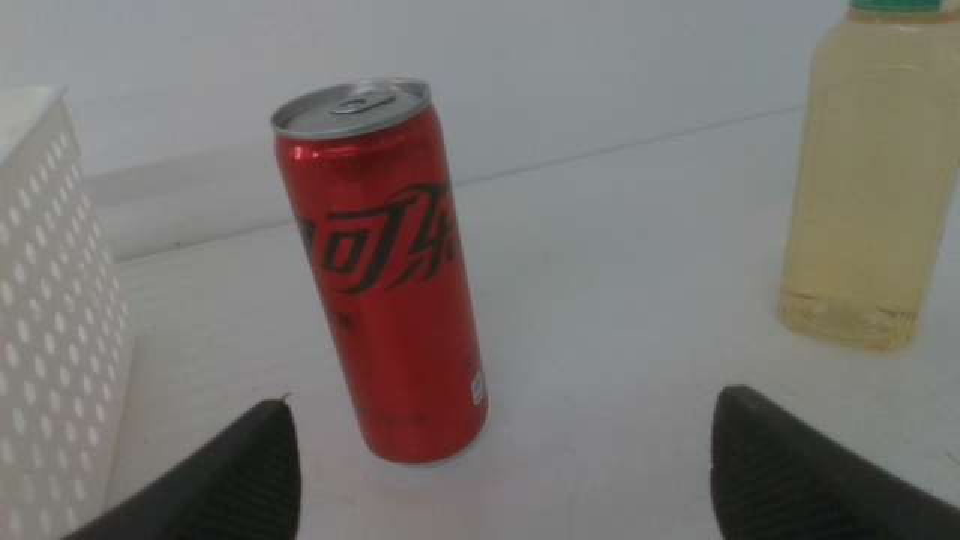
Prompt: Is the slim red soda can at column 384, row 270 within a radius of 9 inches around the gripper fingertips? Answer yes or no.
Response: yes

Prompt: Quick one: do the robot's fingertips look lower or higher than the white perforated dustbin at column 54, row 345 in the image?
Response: The robot's fingertips are lower in the image.

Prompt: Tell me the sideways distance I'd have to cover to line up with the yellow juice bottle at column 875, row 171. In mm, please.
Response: From here, 154 millimetres right.

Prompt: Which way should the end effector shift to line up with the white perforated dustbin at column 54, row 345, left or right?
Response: Left, judging by the image.

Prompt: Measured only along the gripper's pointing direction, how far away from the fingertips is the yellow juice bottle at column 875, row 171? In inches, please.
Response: The yellow juice bottle at column 875, row 171: 6.5 inches.

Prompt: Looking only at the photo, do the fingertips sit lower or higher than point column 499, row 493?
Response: In the photo, the fingertips appear higher than point column 499, row 493.

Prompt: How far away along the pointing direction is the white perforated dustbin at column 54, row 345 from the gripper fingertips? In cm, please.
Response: Approximately 14.1 centimetres.

